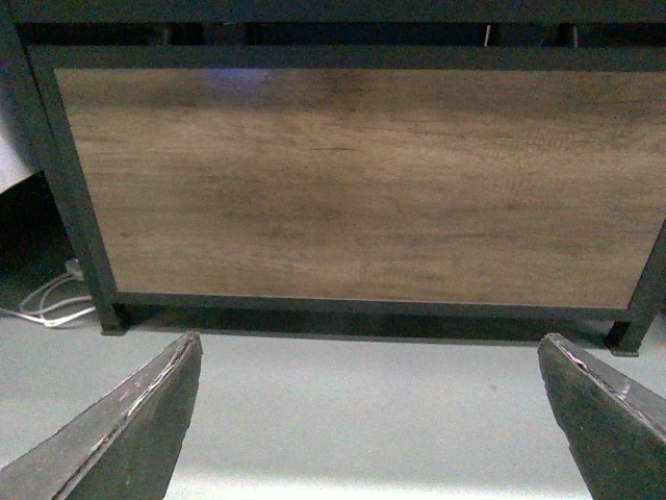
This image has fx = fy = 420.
| the spot at pixel 645,272 depth (from camera) | 672 mm. |
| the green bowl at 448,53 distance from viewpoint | No green bowl in view. |
| wood panel position in the image | 354,177 |
| the spot at pixel 493,131 camera distance | 562 mm. |
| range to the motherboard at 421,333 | Not in this picture. |
